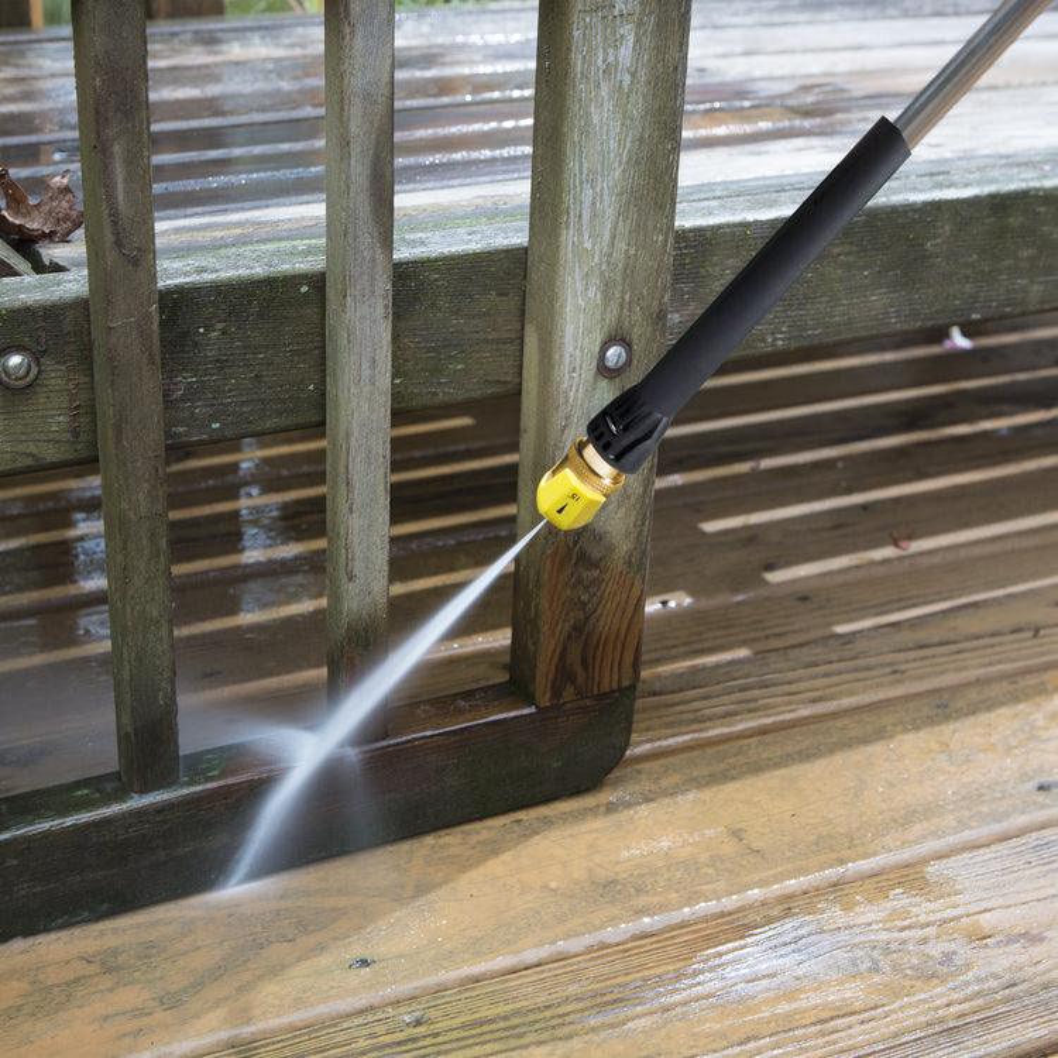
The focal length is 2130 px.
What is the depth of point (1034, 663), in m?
1.64
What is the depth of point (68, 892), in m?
1.29
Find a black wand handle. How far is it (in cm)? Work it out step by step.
Pixel: (744, 301)
Endpoints: (603, 456), (899, 131)
Size in pixels = √((899 - 603)² + (456 - 131)²) = 440 px
Actual size ≈ 23.3 cm
Depth = focal length · actual size / size in pixels = 2130 · 23.3 / 440 = 112.8 cm
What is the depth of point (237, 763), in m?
1.33
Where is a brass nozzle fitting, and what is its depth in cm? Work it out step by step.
Pixel: (577, 487)
Endpoints: (548, 519), (601, 456)
Size in pixels = √((601 - 548)² + (519 - 456)²) = 82 px
Actual size ≈ 4.4 cm
Depth = focal length · actual size / size in pixels = 2130 · 4.4 / 82 = 114.3 cm
